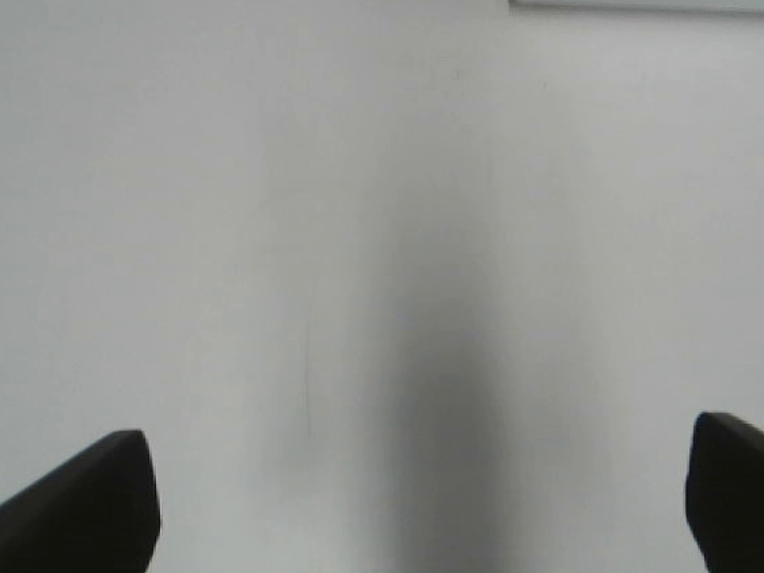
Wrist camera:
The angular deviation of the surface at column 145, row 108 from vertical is 90°.
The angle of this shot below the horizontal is 77°.
